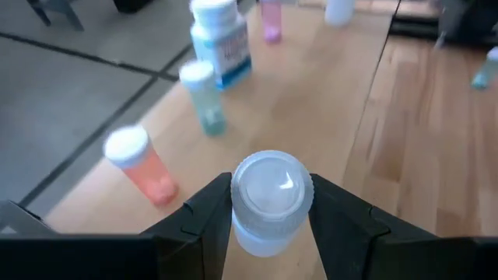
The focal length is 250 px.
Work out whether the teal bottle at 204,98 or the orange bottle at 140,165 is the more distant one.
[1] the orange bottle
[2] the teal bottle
2
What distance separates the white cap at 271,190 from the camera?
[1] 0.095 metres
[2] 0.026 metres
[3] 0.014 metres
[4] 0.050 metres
1
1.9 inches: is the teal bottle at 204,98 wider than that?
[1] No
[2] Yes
1
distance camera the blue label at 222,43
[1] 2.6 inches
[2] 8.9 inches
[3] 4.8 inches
2
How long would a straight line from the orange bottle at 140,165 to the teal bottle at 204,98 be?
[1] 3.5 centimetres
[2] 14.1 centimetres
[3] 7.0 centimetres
3
